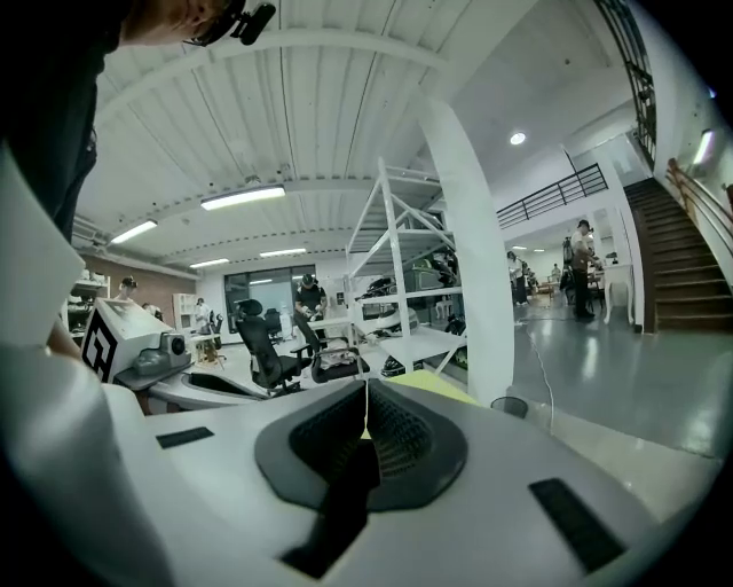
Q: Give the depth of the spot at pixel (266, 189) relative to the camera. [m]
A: Roughly 1.833 m.
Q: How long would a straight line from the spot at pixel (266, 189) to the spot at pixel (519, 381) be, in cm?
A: Roughly 325.4 cm.
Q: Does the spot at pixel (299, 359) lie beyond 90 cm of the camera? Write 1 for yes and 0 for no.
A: 1
